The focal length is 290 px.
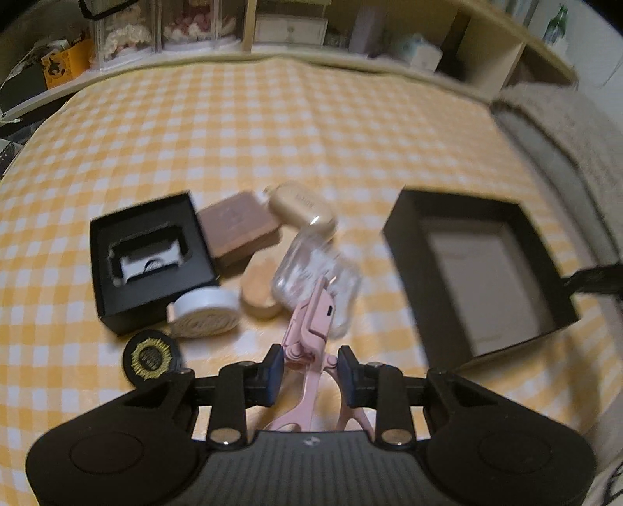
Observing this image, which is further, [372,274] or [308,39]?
[308,39]

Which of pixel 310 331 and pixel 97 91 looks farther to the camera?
pixel 97 91

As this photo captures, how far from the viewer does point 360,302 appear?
0.27m

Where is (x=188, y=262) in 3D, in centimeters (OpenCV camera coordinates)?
(-9.5, -1.7, 21.2)

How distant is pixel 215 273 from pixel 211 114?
11.04 inches

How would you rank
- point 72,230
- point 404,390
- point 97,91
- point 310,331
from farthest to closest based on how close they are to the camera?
point 97,91 → point 72,230 → point 310,331 → point 404,390

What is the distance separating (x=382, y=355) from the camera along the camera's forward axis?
0.789ft

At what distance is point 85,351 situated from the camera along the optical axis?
0.594ft

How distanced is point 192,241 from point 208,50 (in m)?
0.51

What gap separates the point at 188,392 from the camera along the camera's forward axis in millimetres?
83

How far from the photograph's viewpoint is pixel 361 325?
252mm

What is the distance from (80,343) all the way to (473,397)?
0.874ft

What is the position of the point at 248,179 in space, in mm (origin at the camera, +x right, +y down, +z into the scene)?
(-70, -117, 306)

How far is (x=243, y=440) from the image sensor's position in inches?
2.37

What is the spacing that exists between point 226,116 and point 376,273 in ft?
0.98

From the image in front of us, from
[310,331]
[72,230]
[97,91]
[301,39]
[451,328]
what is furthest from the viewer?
[301,39]

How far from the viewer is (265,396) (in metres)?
0.10

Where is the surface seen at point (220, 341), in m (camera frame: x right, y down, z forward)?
(-0.071, 0.045, 0.220)

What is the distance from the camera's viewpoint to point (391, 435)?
61 millimetres

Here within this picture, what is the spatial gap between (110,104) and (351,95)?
1.387 feet

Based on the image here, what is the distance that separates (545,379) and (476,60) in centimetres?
90.1

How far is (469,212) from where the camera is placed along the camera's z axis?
0.994ft

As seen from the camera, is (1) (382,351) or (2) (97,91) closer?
(1) (382,351)
